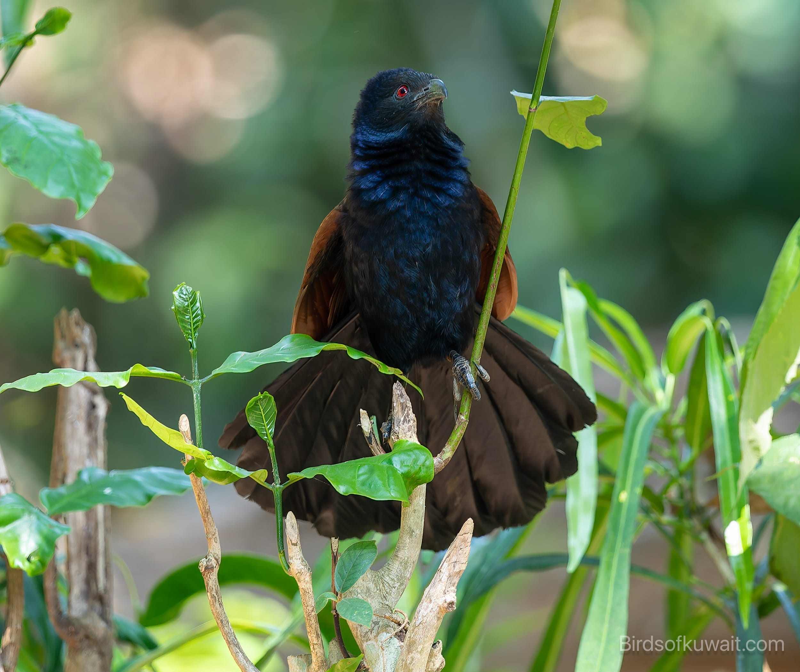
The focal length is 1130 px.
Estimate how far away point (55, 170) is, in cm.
67.9
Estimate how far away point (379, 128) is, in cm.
91.6
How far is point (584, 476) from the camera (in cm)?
81.4
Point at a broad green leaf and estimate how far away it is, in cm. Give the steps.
Location: (587, 434)
Opposite edges: (563, 269), (575, 569)
Size in pixels = sqrt((575 - 563)**2 + (569 - 269)**2) = 300 px
Physical size ~ 22.1 cm
Depth = focal length * physical size / size in pixels = 1130 * 22.1 / 300 = 83.2 cm
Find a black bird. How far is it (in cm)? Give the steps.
Location: (415, 329)
Opposite edges: (391, 73), (435, 549)
Size in pixels = sqrt((435 - 391)**2 + (549 - 73)**2) = 478 px
Physical size ~ 36.7 cm
Depth = focal length * physical size / size in pixels = 1130 * 36.7 / 478 = 86.8 cm
